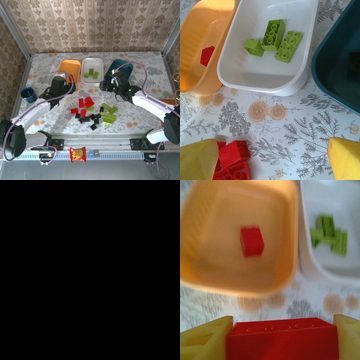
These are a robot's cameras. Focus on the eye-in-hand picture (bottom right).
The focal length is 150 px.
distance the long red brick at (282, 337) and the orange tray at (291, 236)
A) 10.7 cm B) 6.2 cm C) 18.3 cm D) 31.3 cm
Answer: C) 18.3 cm
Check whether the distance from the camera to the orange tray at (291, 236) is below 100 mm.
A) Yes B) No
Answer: B) No
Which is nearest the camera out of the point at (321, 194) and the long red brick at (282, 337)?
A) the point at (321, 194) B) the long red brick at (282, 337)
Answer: B) the long red brick at (282, 337)
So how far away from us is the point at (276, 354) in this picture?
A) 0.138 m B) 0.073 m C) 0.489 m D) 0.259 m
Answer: B) 0.073 m
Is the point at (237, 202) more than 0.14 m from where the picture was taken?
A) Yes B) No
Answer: A) Yes
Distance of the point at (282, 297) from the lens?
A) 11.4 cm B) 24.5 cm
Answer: B) 24.5 cm
